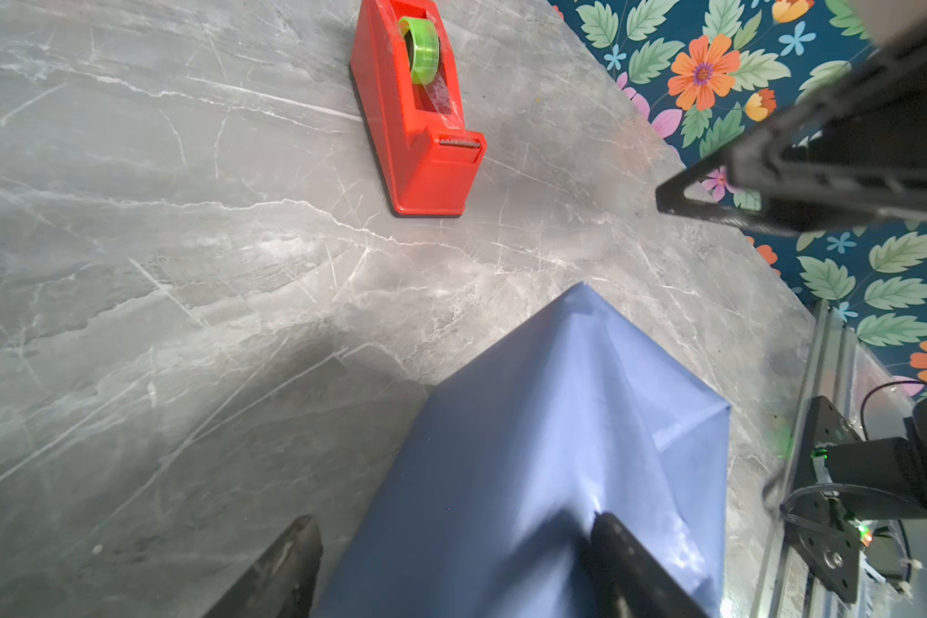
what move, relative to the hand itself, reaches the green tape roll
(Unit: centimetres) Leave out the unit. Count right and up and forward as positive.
-2.3, +14.3, +25.6
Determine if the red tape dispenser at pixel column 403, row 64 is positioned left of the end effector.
yes
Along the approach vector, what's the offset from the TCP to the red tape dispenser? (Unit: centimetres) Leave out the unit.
24.5
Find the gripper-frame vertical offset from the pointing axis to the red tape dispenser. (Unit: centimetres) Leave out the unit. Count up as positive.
+12.3
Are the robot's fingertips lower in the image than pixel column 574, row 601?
no
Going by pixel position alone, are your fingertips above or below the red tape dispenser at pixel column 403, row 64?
below
